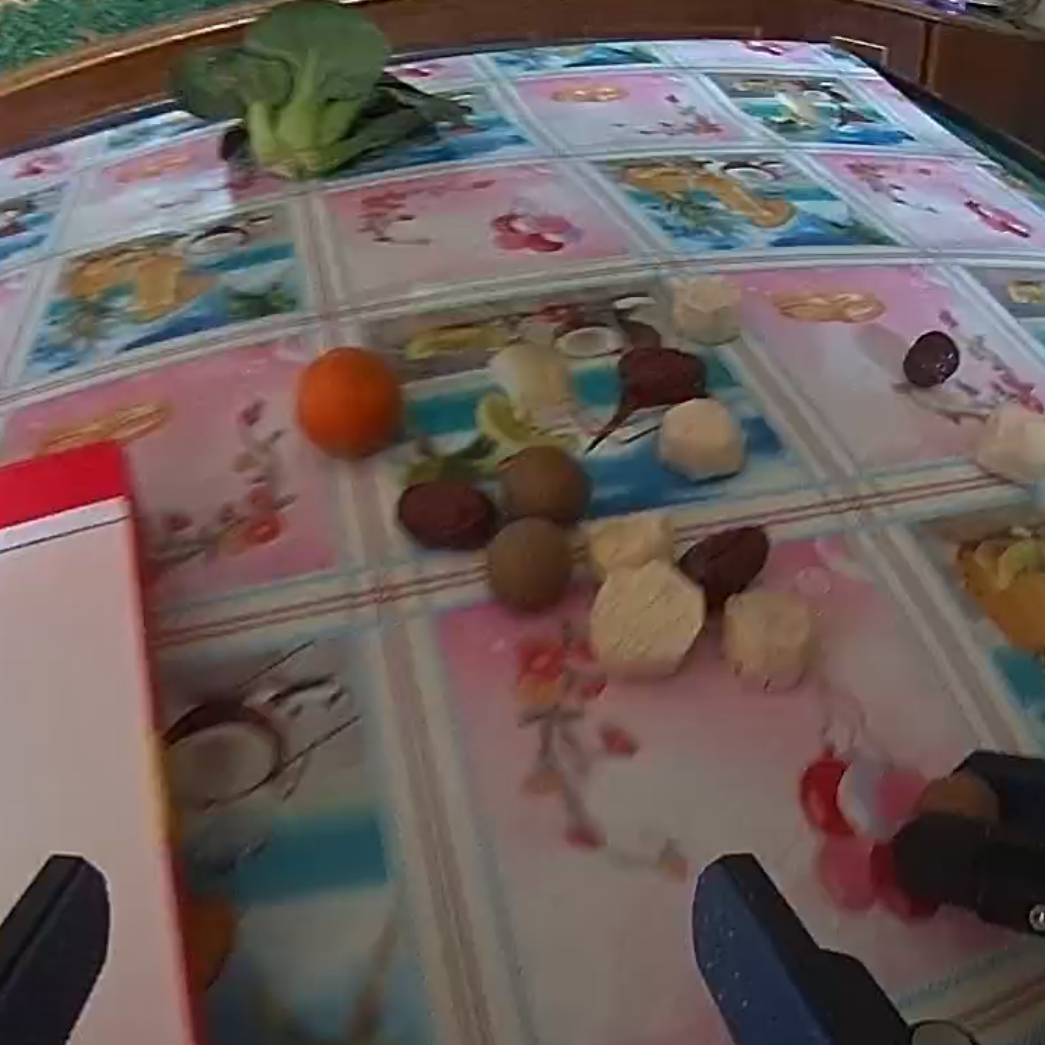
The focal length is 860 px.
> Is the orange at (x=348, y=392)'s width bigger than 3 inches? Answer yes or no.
no
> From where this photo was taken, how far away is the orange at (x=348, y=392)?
The orange at (x=348, y=392) sits about 9.6 inches away.
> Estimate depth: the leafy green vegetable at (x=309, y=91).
About 15.2 inches from the camera.
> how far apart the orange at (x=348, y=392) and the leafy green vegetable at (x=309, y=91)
Just about 10.4 inches.
